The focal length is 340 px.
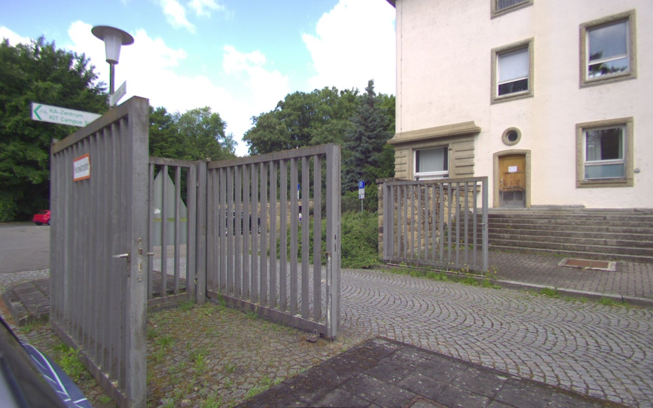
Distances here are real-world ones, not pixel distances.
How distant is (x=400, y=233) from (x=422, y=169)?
7906mm

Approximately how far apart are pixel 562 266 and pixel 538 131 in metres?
6.61

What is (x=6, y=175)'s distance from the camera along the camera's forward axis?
33.0 m

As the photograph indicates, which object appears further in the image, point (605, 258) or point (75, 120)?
point (605, 258)

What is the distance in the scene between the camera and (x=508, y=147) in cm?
1363

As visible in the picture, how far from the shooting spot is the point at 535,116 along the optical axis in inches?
512

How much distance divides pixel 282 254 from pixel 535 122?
10725 millimetres

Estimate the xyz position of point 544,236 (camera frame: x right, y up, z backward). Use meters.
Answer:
(6.81, -0.99, -10.36)

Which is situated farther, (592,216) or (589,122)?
(589,122)

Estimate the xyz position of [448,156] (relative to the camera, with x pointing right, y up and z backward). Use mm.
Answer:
(5778, 2039, -15392)

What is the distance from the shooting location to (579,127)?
39.6 feet

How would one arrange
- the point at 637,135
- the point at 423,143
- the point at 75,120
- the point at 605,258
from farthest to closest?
the point at 423,143 → the point at 637,135 → the point at 605,258 → the point at 75,120

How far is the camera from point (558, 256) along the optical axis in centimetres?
952

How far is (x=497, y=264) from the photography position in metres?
8.78

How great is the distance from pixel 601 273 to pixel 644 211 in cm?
493

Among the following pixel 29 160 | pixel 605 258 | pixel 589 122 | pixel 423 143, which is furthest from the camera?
pixel 29 160

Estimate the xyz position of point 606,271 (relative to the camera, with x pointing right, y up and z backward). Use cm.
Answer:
(650, -152, -775)

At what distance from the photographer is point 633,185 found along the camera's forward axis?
11127mm

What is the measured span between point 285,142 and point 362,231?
38605 millimetres

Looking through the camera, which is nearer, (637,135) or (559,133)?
(637,135)

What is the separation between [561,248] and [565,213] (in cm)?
292

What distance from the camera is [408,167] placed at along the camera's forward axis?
1654 centimetres

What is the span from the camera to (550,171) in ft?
41.6
